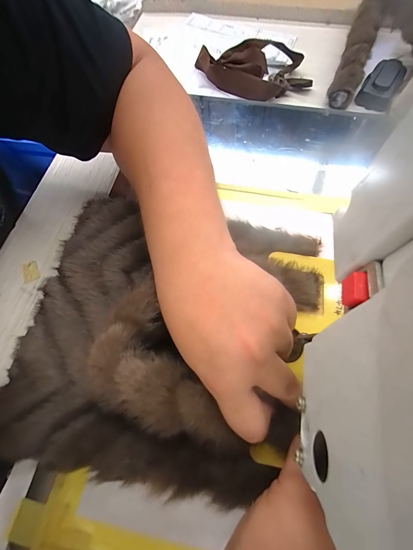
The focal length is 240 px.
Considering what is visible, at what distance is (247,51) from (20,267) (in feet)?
1.565

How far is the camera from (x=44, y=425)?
193 millimetres

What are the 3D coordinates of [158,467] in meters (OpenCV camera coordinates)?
(-0.035, 0.142, 0.177)

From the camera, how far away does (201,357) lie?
5.93 inches

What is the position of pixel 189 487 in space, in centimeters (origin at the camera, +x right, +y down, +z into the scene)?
(-1.2, 15.6, 17.5)

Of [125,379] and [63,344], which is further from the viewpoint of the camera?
[63,344]

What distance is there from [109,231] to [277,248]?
7.13 inches

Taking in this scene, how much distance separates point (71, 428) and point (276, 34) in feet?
2.358

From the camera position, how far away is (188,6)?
1.658ft

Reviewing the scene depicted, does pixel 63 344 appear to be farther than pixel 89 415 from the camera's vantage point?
Yes

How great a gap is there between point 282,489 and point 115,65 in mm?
354

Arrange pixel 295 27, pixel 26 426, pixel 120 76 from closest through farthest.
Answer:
1. pixel 26 426
2. pixel 120 76
3. pixel 295 27

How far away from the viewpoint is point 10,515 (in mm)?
184

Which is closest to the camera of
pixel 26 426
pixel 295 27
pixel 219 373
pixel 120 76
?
pixel 219 373

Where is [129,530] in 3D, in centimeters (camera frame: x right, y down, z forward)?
(-5.6, 18.7, 17.6)

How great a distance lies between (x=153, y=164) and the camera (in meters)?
0.207

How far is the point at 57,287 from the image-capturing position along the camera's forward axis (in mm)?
242

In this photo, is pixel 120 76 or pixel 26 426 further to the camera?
pixel 120 76

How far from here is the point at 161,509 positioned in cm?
18.1

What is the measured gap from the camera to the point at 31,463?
0.650 ft

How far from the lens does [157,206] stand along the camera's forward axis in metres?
0.184

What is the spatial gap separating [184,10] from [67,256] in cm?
60.6

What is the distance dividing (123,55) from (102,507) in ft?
1.270
